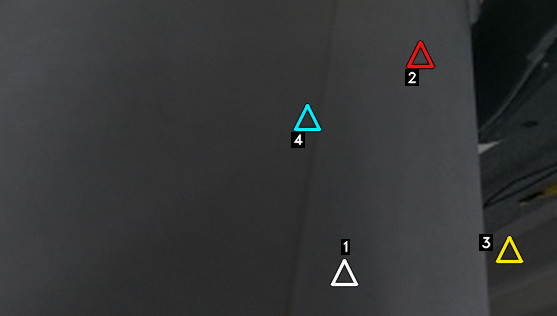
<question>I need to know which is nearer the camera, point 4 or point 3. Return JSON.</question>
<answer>{"estimate": "point 4"}</answer>
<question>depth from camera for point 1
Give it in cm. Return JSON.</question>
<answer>{"estimate_cm": 4.3}</answer>
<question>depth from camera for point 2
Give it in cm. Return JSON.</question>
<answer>{"estimate_cm": 5.9}</answer>
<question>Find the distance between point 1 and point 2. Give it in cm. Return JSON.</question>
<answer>{"estimate_cm": 3.0}</answer>
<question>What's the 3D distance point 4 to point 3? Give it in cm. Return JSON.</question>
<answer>{"estimate_cm": 203.8}</answer>
